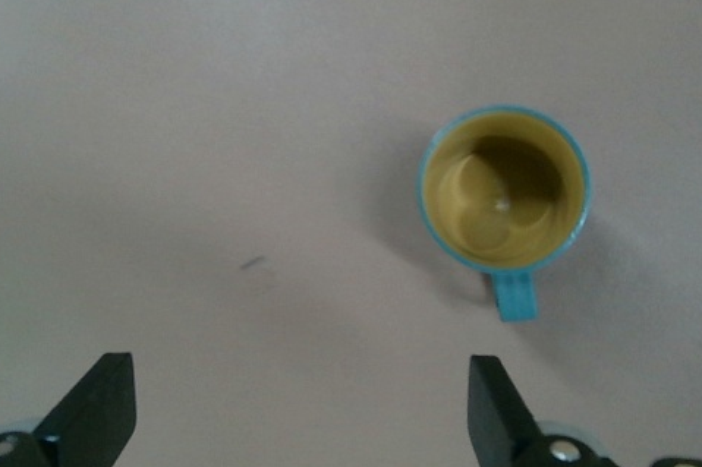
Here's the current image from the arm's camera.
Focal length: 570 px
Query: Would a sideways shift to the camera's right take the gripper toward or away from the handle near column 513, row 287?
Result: toward
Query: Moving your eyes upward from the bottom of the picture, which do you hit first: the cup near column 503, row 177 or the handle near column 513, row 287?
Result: the handle
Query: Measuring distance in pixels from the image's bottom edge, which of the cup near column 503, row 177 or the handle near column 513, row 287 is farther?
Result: the cup
